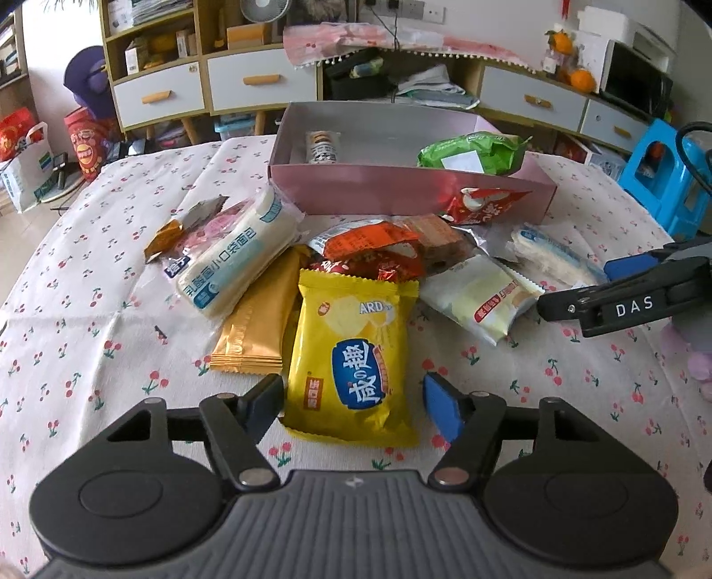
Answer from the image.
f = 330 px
the yellow pack width (real)	2.0 inches
farther one between the cherry-print cloth and the pink box	the pink box
the yellow pack distance to camera	5.6 inches
